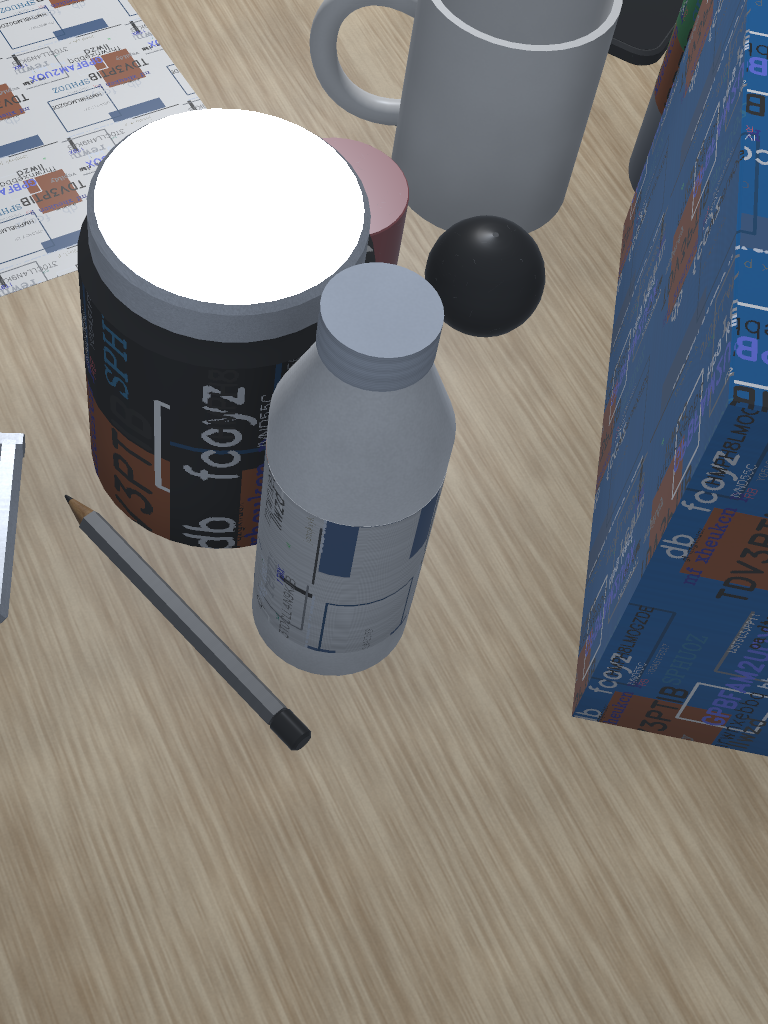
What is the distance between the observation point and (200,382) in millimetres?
414

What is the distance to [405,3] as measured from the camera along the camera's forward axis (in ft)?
1.754

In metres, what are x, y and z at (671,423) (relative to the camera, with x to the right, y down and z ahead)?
(0.076, -0.023, 0.404)

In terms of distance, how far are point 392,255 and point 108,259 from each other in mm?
135

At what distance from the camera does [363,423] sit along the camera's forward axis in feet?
1.234

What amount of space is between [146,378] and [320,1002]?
0.177 metres

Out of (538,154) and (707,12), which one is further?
(538,154)

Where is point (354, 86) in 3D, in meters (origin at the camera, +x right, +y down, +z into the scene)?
(-0.011, -0.161, 0.575)

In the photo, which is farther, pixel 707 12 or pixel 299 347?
pixel 707 12

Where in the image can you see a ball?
(486, 275)

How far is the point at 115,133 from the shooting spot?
588mm

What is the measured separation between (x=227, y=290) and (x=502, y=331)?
6.36 inches

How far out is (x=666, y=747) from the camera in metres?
0.471

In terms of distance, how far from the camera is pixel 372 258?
0.435 m

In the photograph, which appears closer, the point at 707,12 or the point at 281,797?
the point at 281,797

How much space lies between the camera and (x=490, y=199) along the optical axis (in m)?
0.563

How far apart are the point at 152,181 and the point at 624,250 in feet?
0.726

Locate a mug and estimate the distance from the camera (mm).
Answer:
[482, 100], 526 mm

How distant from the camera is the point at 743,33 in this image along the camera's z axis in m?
0.416
